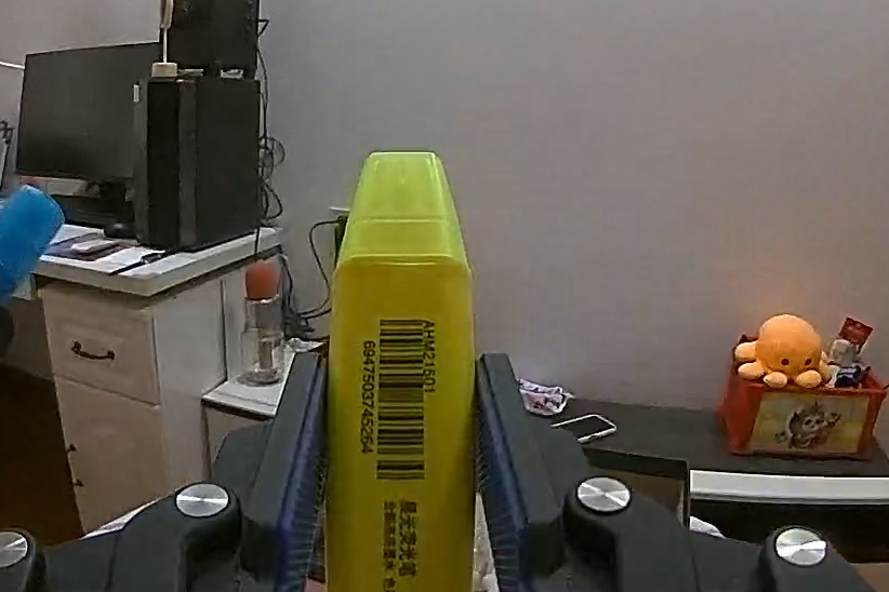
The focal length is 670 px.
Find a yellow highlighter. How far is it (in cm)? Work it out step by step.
Pixel: (399, 395)
Endpoints: (328, 411), (472, 415)
Size in the image = √((472 - 328)² + (415 - 411)²) = 144 px
True size ≈ 2.3 cm
Depth = focal length × true size / size in the image = 670 × 2.3 / 144 = 10.7 cm
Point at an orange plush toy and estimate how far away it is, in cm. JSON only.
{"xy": [784, 357], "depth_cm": 112.6}
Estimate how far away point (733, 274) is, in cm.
132.8
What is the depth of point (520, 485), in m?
0.079
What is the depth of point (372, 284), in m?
0.113
